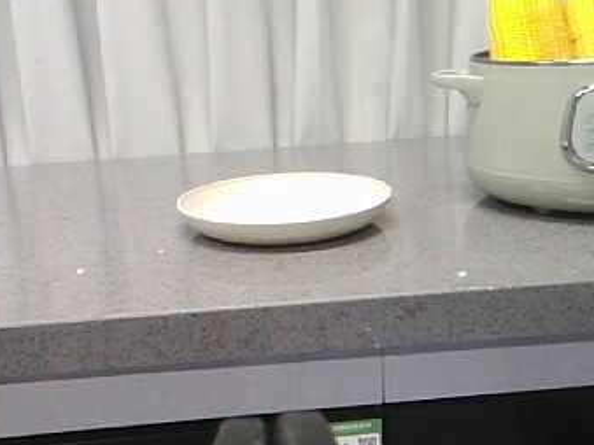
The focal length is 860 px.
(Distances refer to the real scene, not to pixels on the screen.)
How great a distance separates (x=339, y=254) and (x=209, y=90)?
22.05 inches

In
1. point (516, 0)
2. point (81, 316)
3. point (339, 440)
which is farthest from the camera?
point (516, 0)

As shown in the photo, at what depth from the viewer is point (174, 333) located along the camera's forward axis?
601 mm

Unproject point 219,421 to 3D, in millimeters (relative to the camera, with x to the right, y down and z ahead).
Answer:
(-57, 146, 630)

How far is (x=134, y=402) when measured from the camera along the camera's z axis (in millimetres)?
618

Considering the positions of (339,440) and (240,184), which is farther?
(240,184)

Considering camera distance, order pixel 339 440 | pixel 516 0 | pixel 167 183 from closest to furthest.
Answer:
pixel 339 440 < pixel 516 0 < pixel 167 183

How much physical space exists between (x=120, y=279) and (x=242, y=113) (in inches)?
22.50

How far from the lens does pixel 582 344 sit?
63.7 centimetres

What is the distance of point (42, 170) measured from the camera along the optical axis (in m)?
1.151

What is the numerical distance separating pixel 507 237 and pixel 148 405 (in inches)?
12.74

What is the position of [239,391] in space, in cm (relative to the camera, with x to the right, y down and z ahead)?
(-4.2, 12.3, 62.5)

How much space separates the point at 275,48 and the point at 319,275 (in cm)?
61.9

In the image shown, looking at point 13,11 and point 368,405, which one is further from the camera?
point 13,11

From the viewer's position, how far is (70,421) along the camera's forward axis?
0.617 meters

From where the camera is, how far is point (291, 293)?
622 millimetres

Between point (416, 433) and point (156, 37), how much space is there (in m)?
0.722

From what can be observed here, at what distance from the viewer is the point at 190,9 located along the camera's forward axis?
1.179 m

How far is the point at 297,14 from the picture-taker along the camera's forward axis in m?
1.182

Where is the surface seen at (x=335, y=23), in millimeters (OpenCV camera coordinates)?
(52, -271, 1198)

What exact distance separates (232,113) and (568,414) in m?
0.691

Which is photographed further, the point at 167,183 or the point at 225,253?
the point at 167,183

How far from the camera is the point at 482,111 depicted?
0.796 m
